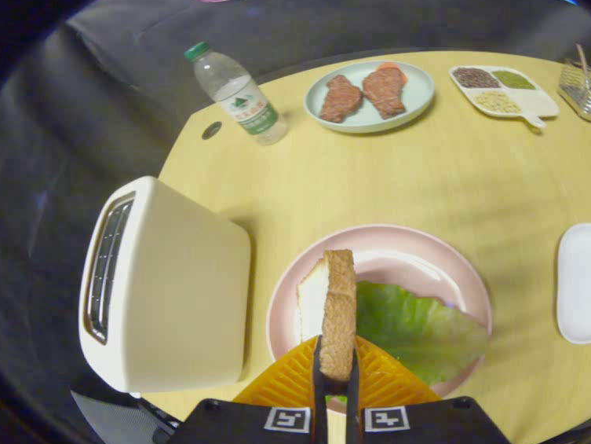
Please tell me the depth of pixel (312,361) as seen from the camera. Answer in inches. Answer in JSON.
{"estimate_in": 4.1}
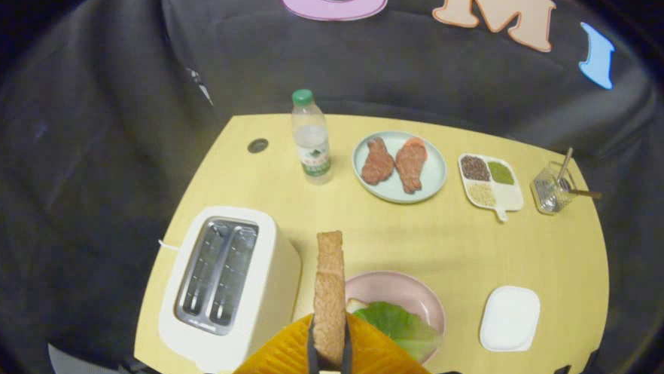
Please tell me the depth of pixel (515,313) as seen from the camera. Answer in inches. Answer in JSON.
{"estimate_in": 11.6}
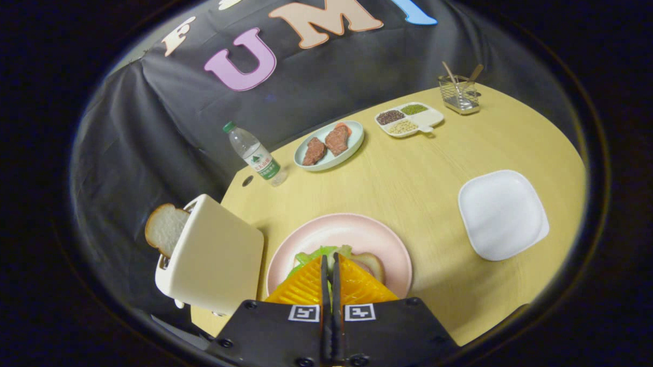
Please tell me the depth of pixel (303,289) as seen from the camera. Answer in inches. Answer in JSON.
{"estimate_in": 3.5}
